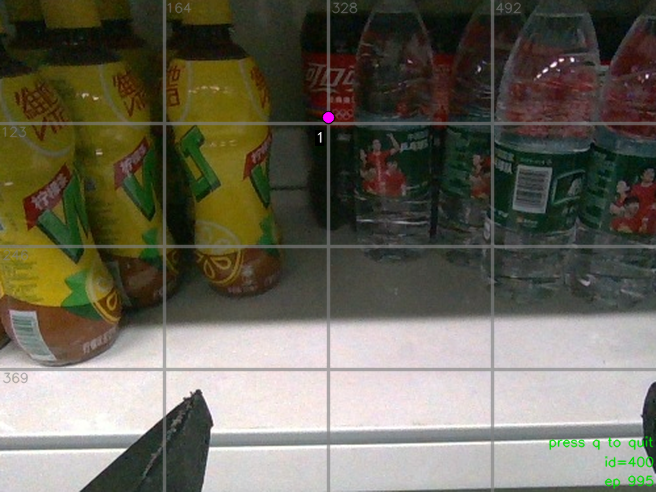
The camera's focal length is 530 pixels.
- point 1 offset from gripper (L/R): 5.0 cm left
